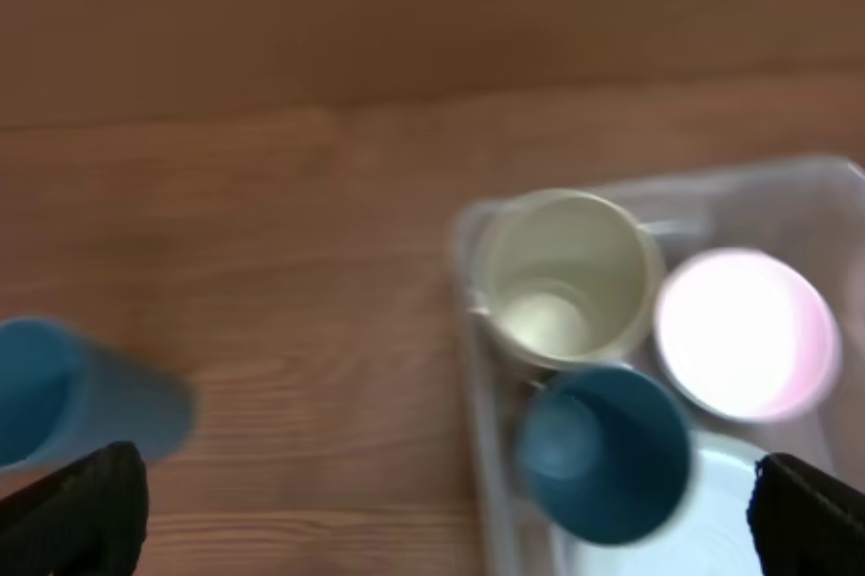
Which direction, right or left as seen in the image, should the beige cup @ (x=569, y=263) be nudged to get it farther from the blue cup @ (x=48, y=396)? Answer: right
Suppose this photo were printed on window glass so it reads correctly from indoors. Seen from outdoors, is the blue cup @ (x=48, y=396) to the right or left of the beige cup @ (x=569, y=263)? Answer: right
Suppose the image is a map with north at the bottom. Is the blue cup @ (x=48, y=396) north of the beige cup @ (x=569, y=263)? Answer: yes
If this image loads line by line from the top down, which of the beige cup @ (x=569, y=263) or the blue cup @ (x=48, y=396) appears on screen first? Answer: the beige cup
For the part of the container @ (x=797, y=208) to be deleted by the crop, which half of the frame should be trimmed off, right or left? Answer: right
